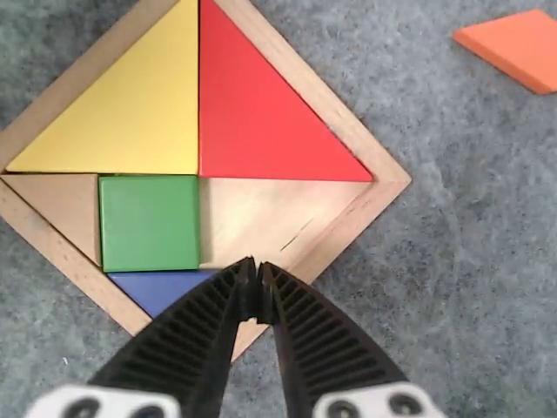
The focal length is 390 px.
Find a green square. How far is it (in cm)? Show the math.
Location: (149, 222)
Edge pixels: (100, 224), (199, 222)
Apparent size = sqrt((199 - 100)**2 + (224 - 222)**2) = 99 px
Physical size ~ 3.7 cm
Distance = focal length * physical size / apparent size = 390 * 3.7 / 99 = 14.6 cm
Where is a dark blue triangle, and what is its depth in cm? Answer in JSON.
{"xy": [152, 288], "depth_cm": 15.6}
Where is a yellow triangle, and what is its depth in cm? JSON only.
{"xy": [131, 114], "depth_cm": 15.0}
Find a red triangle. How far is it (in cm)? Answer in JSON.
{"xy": [257, 114], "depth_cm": 15.4}
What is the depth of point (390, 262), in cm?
17.3
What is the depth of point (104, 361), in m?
0.163
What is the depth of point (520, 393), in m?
0.183
